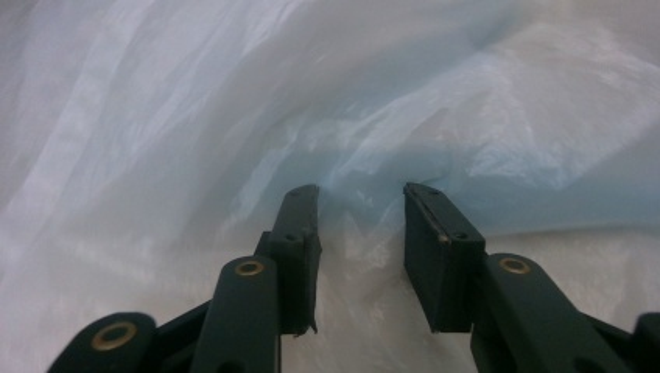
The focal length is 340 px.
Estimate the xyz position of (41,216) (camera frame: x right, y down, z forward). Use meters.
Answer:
(-0.111, 0.012, 0.130)

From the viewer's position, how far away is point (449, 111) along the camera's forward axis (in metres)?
0.119

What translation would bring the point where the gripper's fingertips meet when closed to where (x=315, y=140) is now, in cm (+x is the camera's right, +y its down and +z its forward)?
(-1.4, -2.4, 1.3)

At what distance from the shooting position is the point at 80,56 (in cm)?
17.0

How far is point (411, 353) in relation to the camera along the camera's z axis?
0.291 ft

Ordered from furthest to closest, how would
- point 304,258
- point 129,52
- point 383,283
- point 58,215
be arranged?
point 129,52 > point 58,215 > point 383,283 > point 304,258

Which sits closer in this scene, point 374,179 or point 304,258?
point 304,258

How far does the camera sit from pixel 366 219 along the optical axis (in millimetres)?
107

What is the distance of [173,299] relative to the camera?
0.103 meters

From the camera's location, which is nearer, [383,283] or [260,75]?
[383,283]

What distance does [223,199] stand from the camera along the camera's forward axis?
121mm

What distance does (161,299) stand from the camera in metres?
0.104

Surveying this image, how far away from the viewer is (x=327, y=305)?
0.311ft

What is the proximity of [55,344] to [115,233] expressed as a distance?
0.120ft

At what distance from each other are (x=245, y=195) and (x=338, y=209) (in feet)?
0.113

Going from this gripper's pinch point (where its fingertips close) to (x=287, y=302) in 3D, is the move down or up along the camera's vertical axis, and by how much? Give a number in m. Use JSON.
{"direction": "down", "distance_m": 0.019}

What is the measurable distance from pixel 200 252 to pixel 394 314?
2.61 inches

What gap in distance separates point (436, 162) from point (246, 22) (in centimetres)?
11.6

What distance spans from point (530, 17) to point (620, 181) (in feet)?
0.274

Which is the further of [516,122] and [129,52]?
[129,52]

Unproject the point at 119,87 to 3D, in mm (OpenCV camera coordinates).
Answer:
(-100, -47, 160)

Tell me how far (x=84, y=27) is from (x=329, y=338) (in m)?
0.199

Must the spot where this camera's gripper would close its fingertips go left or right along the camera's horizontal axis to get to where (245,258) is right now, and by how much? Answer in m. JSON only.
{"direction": "left", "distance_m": 0.027}

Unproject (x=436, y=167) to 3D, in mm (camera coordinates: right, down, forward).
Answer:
(35, -6, 111)

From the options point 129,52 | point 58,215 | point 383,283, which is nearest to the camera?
point 383,283

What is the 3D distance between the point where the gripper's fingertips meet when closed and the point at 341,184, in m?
0.009

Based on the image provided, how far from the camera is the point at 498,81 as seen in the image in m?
0.125
